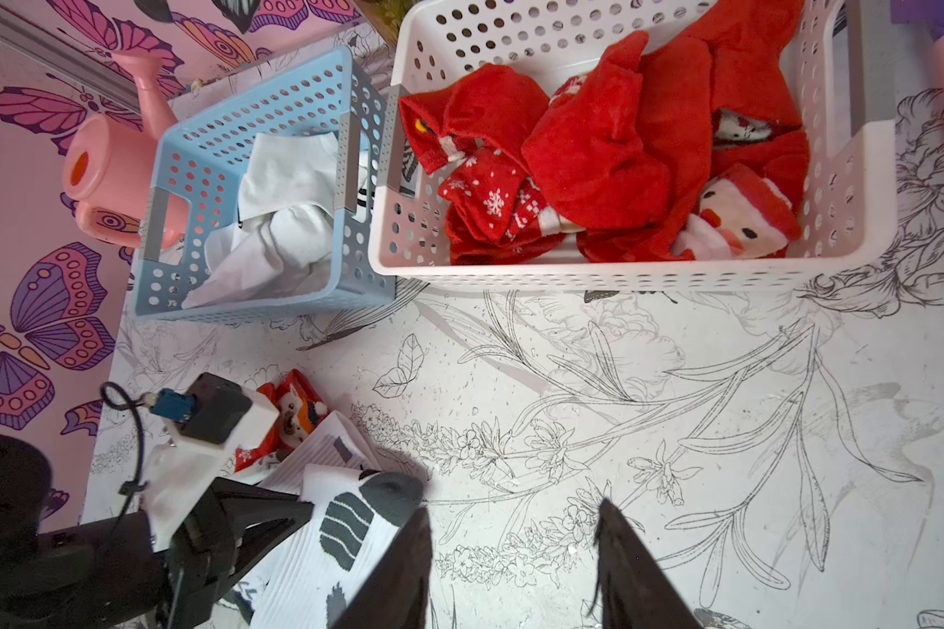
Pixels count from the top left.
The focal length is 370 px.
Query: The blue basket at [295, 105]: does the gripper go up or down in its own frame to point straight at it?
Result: In the end effector's frame, pointing straight at the blue basket at [295, 105] requires the gripper to move up.
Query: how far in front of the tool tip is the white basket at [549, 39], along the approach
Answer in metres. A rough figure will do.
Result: Still 0.30 m.
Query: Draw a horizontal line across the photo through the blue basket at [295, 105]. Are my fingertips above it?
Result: No.
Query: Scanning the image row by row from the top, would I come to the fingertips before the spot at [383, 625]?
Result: Yes.
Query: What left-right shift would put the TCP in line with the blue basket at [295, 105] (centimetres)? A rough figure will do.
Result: 23 cm left to line up with the blue basket at [295, 105].
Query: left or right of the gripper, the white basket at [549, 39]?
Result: The answer is right.
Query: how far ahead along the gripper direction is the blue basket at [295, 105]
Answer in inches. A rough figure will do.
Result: 15 in along the approach axis.
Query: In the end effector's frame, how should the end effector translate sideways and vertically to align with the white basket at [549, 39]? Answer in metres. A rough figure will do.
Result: The in-plane displacement from the gripper axis to the white basket at [549, 39] amounts to 0.03 m right and 0.15 m up.
